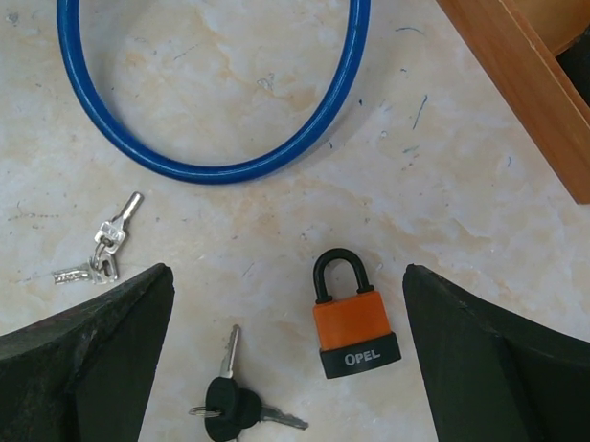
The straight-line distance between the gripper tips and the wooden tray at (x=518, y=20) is 190 mm.
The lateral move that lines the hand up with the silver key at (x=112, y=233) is 116 mm to the left.
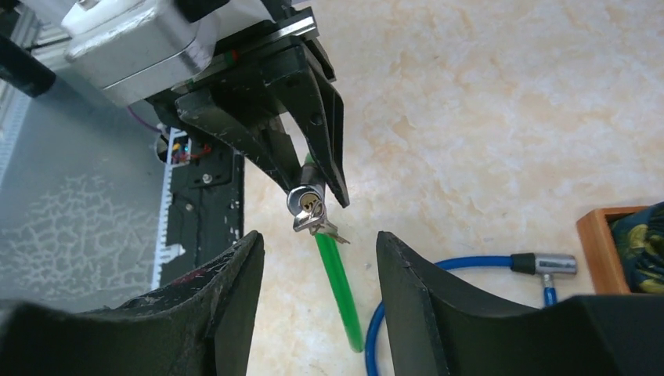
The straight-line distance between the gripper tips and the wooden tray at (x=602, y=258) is 334 mm.
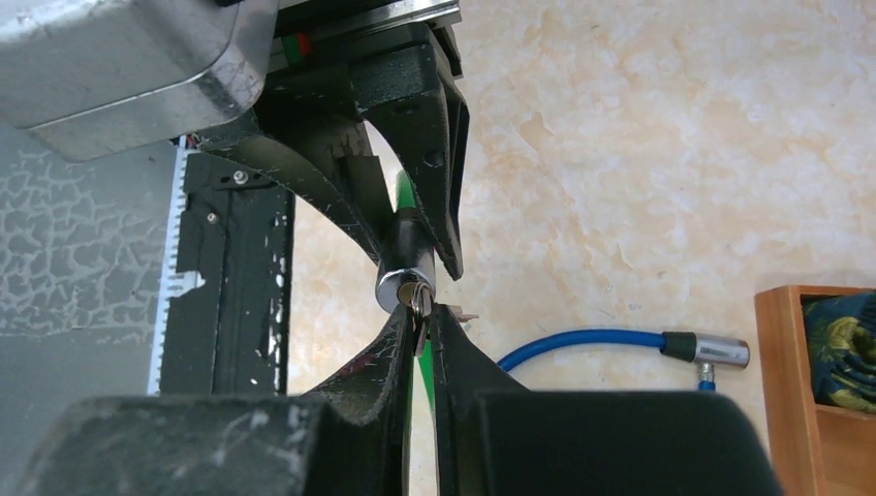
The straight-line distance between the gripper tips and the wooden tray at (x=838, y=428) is 379 mm.
